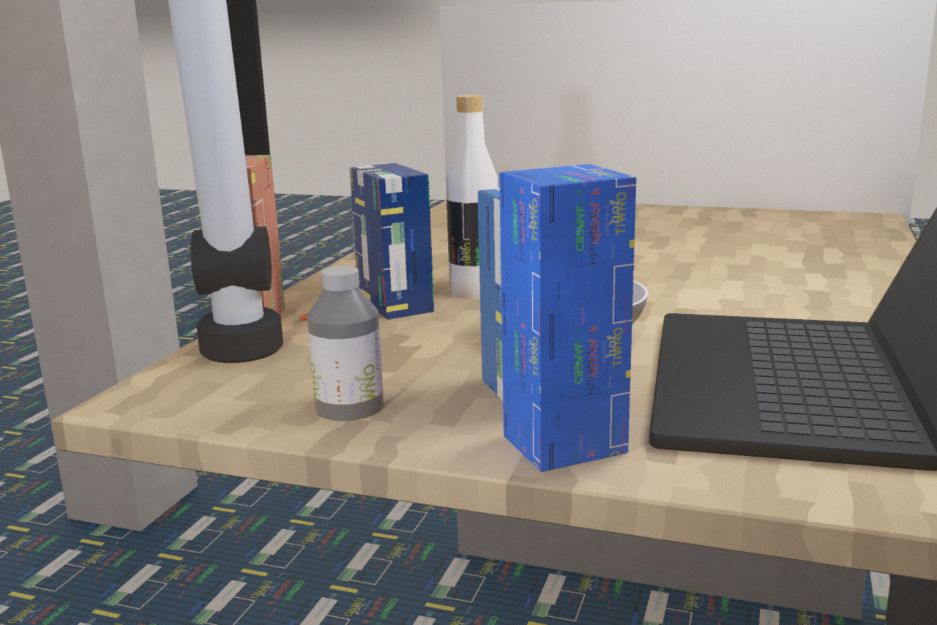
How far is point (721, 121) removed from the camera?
1.51m

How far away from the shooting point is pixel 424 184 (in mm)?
994

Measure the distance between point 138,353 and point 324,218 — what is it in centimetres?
327.1

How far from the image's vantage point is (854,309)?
1009mm

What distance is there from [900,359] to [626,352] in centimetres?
29.4

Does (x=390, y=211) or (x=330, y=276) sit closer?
(x=330, y=276)

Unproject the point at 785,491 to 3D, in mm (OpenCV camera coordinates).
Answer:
(219, 123, 636)

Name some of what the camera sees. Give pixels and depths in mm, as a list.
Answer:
- box (566, 312): 641 mm

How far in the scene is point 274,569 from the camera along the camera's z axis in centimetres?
189.5

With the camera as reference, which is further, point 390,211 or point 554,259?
point 390,211

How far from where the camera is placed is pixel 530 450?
68.3cm

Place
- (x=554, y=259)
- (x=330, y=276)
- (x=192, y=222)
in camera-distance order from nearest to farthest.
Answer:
(x=554, y=259), (x=330, y=276), (x=192, y=222)

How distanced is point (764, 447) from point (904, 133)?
37.42 inches

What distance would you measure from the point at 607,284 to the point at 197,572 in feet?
4.95

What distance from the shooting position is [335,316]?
2.437ft

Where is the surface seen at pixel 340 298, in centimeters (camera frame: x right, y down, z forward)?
(-10.3, -1.2, 74.7)

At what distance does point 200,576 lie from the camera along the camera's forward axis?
1.88m

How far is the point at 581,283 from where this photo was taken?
2.098 feet
